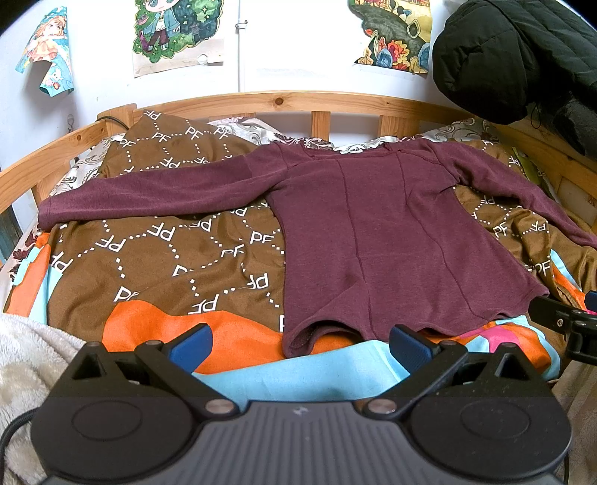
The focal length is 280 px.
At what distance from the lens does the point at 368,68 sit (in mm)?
614

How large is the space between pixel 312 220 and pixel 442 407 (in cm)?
37.1

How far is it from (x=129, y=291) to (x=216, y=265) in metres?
0.111

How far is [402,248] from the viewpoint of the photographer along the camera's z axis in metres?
0.382

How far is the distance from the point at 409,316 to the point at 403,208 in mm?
225

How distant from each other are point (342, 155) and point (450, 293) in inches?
14.58

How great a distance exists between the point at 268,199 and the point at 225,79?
417 mm

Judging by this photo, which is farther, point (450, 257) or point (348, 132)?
point (348, 132)

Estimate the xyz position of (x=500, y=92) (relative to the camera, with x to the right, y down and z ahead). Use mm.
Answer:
(402, -334, 375)

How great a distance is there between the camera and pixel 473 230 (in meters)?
0.401

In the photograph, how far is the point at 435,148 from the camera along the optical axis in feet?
1.716

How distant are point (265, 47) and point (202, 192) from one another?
47.4 cm

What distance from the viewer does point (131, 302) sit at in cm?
22.6

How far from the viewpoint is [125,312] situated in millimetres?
213

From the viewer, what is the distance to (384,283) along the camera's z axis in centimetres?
33.0

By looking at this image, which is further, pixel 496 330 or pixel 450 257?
pixel 450 257

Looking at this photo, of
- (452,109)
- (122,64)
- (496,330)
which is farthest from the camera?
(452,109)

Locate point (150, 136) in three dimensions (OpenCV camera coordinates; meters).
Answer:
(-0.269, -0.218, 0.410)

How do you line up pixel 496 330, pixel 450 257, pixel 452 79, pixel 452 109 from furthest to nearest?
pixel 452 109 > pixel 452 79 > pixel 450 257 > pixel 496 330

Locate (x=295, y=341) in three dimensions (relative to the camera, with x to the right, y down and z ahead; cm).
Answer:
(-0.5, 7.5, 24.0)

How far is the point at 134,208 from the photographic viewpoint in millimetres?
307

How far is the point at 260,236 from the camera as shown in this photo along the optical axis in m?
0.392

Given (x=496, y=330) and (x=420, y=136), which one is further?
(x=420, y=136)
